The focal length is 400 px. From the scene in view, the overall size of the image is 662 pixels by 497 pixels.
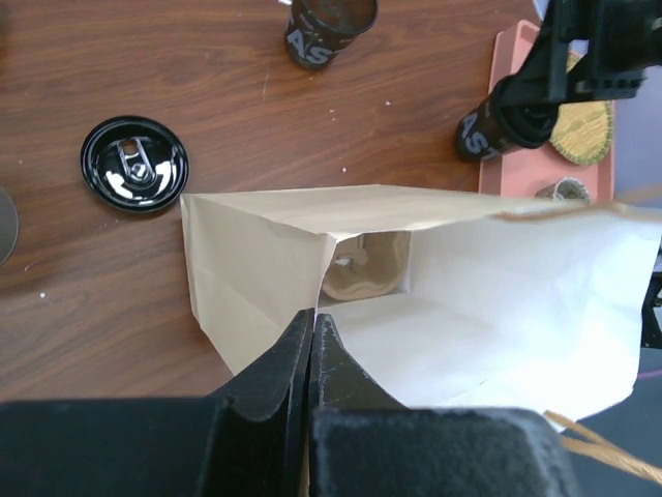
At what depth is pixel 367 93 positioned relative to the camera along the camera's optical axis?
507 mm

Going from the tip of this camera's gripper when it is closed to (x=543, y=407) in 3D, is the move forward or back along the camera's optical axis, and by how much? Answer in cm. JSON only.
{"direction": "forward", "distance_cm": 9.6}

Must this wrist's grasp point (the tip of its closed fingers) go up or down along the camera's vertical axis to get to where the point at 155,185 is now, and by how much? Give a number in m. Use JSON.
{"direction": "up", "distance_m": 0.086}

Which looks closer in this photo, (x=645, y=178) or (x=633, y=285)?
(x=633, y=285)

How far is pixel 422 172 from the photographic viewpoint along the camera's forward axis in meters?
0.52

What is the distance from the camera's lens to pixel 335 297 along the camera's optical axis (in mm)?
396

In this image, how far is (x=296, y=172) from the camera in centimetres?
45.2

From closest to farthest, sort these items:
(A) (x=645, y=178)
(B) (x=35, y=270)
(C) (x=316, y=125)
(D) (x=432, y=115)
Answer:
(B) (x=35, y=270) → (C) (x=316, y=125) → (D) (x=432, y=115) → (A) (x=645, y=178)

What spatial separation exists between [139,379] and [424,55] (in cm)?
52.7

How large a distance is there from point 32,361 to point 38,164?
0.17m

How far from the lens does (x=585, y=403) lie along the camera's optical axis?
23.8 centimetres

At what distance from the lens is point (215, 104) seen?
42.6cm

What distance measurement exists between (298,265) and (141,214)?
28.1cm

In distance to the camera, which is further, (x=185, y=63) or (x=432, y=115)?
(x=432, y=115)

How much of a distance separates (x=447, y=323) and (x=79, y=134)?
0.37m

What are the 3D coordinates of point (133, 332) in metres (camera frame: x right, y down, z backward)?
(-0.185, 0.073, -0.363)

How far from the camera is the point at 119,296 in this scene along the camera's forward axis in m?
0.36

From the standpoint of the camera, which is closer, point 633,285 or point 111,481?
point 111,481

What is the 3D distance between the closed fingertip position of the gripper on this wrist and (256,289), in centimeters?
6.7

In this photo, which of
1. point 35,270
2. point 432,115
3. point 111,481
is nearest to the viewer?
point 111,481

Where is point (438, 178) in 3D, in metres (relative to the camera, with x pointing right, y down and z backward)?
(0.133, -0.097, -0.533)

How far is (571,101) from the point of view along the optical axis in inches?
15.66

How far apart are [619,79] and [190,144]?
41.1cm

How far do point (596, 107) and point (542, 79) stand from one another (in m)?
0.34

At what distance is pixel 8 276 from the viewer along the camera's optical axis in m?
0.33

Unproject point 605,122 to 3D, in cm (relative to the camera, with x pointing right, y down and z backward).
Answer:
(43.4, -20.9, -64.5)

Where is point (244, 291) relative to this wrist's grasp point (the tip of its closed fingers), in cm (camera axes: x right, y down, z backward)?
(-4.3, -0.3, -7.5)
